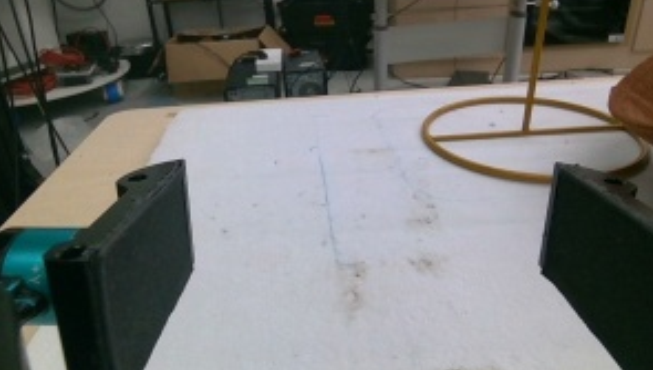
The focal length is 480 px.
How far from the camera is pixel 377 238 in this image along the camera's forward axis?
0.889ft

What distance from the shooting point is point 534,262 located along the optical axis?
24.5 cm

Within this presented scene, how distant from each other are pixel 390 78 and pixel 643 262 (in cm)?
283.0

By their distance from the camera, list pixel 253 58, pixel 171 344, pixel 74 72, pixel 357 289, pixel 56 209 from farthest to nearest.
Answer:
pixel 74 72
pixel 253 58
pixel 56 209
pixel 357 289
pixel 171 344

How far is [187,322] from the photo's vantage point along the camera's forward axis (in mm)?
222

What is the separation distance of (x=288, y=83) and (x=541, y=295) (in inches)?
63.59

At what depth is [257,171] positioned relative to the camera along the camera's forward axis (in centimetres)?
35.1

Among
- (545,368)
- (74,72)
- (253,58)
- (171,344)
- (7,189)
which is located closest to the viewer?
(545,368)

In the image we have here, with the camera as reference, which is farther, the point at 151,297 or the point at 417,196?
the point at 417,196

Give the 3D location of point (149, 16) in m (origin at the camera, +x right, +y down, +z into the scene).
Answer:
(-1.125, -1.069, 2.990)

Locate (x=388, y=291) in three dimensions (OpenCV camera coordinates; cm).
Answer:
(2.9, 5.1, 23.2)

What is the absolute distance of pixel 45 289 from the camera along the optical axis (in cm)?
7.2

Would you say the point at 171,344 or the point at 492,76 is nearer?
the point at 171,344

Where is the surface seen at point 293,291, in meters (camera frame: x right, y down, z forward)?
(-0.016, 0.051, 0.235)

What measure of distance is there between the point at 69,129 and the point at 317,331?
95.98 inches

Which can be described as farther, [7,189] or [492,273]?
[7,189]

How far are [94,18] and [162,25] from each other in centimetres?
43.3

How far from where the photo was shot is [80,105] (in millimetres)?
2629

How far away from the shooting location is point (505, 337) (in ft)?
0.666

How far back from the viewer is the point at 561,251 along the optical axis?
101 mm

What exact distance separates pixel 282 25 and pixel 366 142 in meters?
2.659

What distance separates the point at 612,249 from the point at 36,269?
0.094m

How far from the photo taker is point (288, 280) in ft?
0.799
